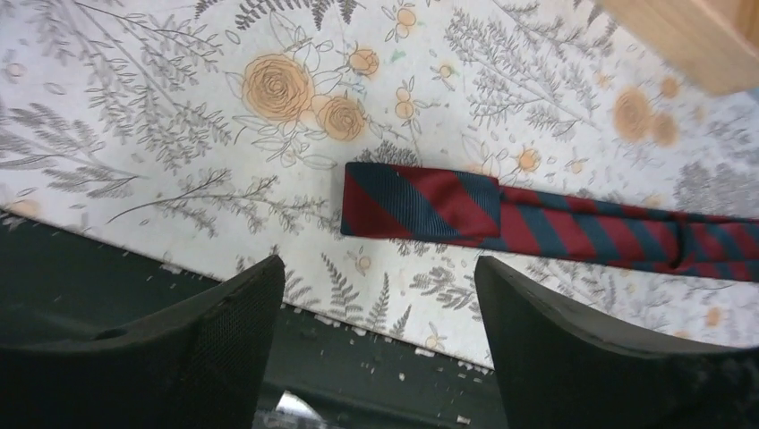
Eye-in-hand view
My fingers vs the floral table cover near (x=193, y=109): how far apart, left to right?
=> left by 10.2 centimetres
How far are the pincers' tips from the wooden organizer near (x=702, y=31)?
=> 33.2 centimetres
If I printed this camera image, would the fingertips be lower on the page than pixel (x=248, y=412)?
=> no
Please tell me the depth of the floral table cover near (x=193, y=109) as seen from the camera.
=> 20.8 centimetres
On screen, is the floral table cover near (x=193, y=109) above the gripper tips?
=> yes
